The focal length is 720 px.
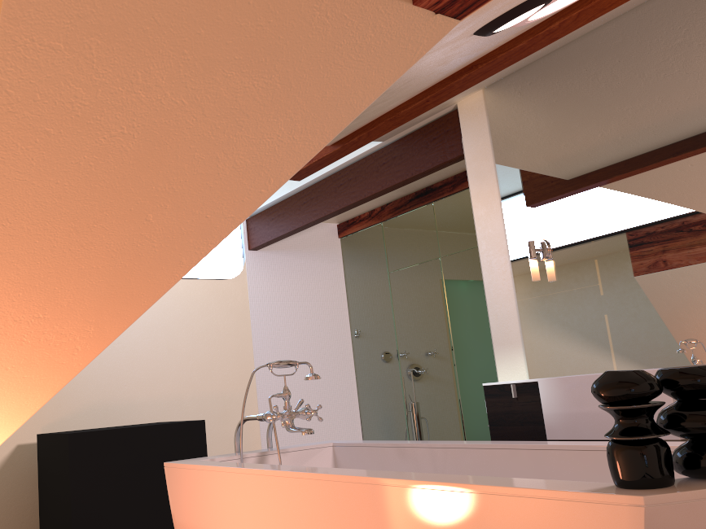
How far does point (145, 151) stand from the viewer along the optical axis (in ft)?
4.49

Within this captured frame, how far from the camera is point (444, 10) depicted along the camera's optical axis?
139 centimetres

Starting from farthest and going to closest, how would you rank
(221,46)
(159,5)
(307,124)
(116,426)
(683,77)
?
1. (116,426)
2. (683,77)
3. (307,124)
4. (221,46)
5. (159,5)

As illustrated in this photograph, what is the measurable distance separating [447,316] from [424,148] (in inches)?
67.8

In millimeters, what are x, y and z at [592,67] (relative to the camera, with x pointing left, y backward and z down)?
(-1181, -3622, -973)

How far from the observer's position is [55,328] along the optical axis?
1666 millimetres

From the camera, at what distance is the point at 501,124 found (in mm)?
4078

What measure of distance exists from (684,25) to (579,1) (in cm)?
108

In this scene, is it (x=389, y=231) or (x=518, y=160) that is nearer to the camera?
(x=518, y=160)

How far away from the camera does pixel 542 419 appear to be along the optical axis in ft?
10.9

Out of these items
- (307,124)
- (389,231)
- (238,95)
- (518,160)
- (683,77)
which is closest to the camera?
(238,95)

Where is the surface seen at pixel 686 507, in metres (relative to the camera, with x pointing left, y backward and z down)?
(-0.55, -1.19, 0.40)

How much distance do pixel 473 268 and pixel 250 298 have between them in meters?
2.00

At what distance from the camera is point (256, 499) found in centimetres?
222

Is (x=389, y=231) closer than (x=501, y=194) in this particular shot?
No

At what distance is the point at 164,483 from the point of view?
4.47m

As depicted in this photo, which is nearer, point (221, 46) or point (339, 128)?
point (221, 46)

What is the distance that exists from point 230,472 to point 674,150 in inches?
92.5

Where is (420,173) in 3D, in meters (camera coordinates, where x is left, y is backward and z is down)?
(-0.43, -4.65, -0.58)

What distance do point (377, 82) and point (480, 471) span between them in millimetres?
1475

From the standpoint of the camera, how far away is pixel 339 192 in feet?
17.6

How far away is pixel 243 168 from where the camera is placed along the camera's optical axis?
150 cm

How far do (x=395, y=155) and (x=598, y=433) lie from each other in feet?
8.07
